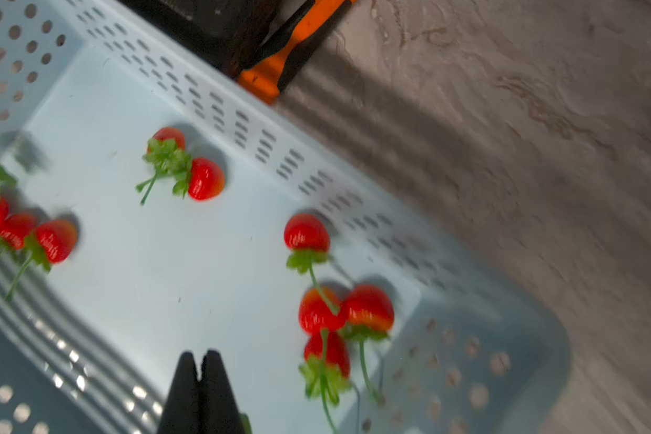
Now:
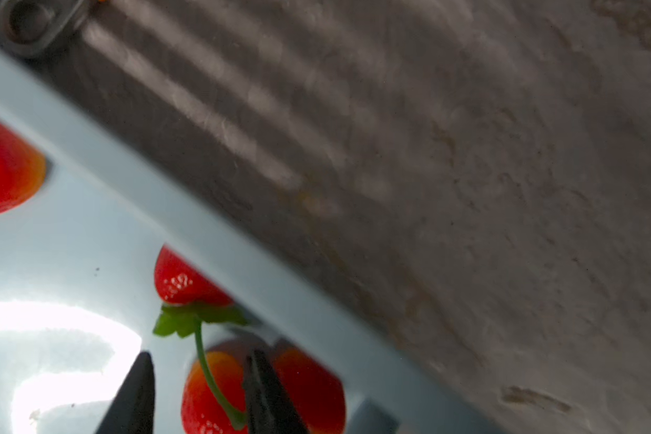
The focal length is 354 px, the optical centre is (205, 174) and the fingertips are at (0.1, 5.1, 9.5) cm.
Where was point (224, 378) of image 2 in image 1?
[327, 292]
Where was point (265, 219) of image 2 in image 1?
[350, 207]
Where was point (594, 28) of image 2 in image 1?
[533, 128]
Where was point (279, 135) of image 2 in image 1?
[358, 176]
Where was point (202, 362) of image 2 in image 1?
[313, 286]
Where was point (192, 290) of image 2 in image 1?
[305, 243]
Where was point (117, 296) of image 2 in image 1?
[261, 249]
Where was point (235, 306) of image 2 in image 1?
[333, 258]
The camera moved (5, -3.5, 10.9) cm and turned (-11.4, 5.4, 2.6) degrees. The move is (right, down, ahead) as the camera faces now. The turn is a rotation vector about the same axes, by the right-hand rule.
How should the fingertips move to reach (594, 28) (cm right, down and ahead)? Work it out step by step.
In image 1: (533, 128)
Lens distortion: small
With the camera's turn undone = (533, 128) rotated by (11.4, -5.4, -2.6) degrees = (486, 46)
Disparity in x = 486 - 594 = -108 px
Pixels from centre = 486 - 205 = 281 px
Depth = (focal length * move right - pixels from centre * move ahead) / disparity = (354 * 5 - 281 * 10.9) / (-108) = (1770 - 3062.9) / (-108) = -1292.9 / (-108) = 12.0 cm
Right of the camera: about 13.3 cm
Down from the camera: about -4.6 cm
Offset = (right, down, depth) - fingertips = (13.3, -4.6, 12.0) - (0.1, 5.1, 9.5) = (13.2, -9.7, 2.5) cm
Between the fingers? no
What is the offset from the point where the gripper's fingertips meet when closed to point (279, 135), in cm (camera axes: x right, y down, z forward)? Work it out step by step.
In image 1: (358, 176)
Lens distortion: small
With the camera's turn undone = (358, 176) rotated by (11.4, -5.4, -2.6) degrees = (321, 100)
Disparity in x = 321 - 279 = 42 px
Pixels from centre = 321 - 205 = 116 px
Depth = (focal length * move right - pixels from centre * move ahead) / disparity = (354 * 5 - 116 * 10.9) / 42 = (1770 - 1264.4) / 42 = 505.6 / 42 = 12.0 cm
Right of the camera = (x - centre x) * depth / focal length = (279 - 205) * 12.0 / 354 = 2.5 cm
Down from the camera = (y - centre y) * depth / focal length = (135 - 174) * 12.0 / 354 = -1.3 cm
Offset = (right, down, depth) - fingertips = (2.5, -1.3, 12.0) - (0.1, 5.1, 9.5) = (2.4, -6.4, 2.5) cm
Between the fingers? no
